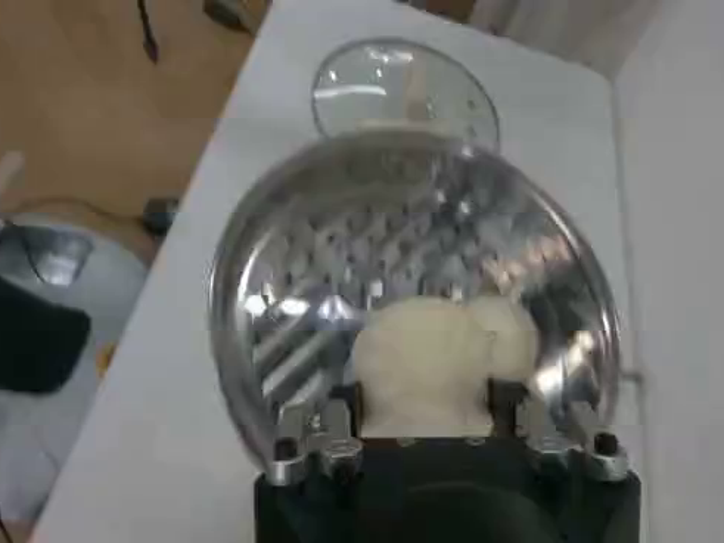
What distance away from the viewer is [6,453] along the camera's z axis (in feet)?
2.883

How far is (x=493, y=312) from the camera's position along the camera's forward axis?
36.7 cm

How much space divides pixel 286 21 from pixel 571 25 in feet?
2.041

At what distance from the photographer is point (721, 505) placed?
0.428m

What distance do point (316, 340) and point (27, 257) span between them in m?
0.989

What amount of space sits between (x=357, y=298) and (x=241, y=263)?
95 millimetres

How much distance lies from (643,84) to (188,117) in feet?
4.273

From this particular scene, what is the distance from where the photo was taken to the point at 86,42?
1637 millimetres

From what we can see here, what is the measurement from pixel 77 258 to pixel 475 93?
887 mm

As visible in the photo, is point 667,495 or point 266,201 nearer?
point 266,201

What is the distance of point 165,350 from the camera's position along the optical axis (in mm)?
508

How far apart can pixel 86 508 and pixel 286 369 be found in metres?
0.239

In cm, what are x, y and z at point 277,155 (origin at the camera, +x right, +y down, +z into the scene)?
(-10.9, -15.2, 65.0)

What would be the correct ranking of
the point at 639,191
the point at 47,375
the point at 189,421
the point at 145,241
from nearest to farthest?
the point at 189,421
the point at 639,191
the point at 47,375
the point at 145,241

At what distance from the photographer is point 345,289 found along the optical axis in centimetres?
39.7

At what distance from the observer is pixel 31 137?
1.439m

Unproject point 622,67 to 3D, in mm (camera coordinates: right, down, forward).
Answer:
(457, -358, 803)

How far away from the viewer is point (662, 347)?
0.553m

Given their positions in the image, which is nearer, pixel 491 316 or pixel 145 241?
pixel 491 316

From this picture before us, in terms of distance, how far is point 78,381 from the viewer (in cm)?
94.1

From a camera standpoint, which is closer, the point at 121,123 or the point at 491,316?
the point at 491,316

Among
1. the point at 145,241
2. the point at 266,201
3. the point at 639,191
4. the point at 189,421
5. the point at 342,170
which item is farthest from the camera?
the point at 145,241

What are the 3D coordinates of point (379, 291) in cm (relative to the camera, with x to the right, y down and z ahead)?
(1.5, 1.7, 40.1)
